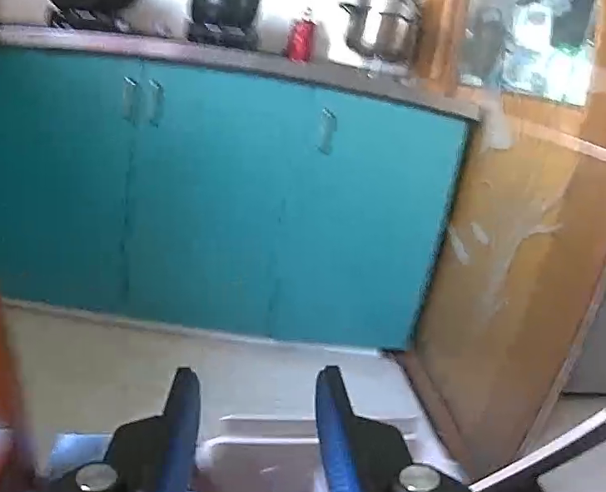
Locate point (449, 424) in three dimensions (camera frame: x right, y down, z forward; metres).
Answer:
(0.373, 0.441, 1.182)

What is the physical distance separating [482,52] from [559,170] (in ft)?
1.756

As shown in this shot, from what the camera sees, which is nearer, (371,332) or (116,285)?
(116,285)

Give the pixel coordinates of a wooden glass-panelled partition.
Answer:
(543,186)

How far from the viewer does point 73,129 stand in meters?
1.135

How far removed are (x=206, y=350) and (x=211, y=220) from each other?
1.166 feet

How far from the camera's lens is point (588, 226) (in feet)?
2.723

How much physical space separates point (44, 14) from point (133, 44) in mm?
642

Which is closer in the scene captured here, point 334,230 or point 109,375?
point 109,375

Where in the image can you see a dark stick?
[543,456]

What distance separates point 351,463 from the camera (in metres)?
0.085

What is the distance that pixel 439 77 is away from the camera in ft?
5.161

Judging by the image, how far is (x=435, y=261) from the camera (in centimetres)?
142.8

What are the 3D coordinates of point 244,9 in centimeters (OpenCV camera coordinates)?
(-15.2, -66.0, 131.0)

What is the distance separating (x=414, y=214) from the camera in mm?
1349

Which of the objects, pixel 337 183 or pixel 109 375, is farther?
pixel 337 183

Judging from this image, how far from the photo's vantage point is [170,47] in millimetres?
1095

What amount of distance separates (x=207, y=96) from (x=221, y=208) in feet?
0.930

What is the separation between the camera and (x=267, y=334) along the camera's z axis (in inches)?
55.91
